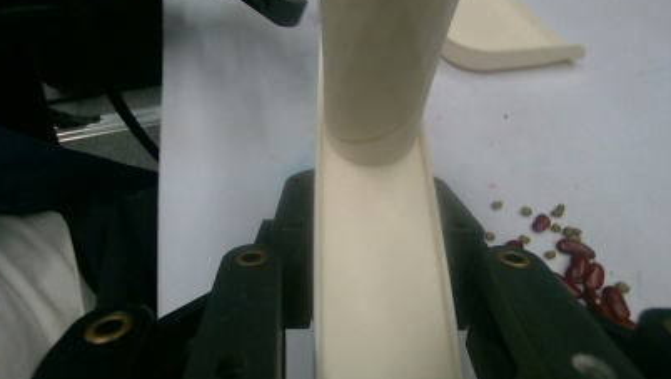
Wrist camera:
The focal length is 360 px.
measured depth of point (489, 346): 3 inches
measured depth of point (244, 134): 9 inches
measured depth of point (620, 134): 9 inches
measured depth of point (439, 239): 3 inches
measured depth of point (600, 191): 8 inches
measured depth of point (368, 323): 3 inches
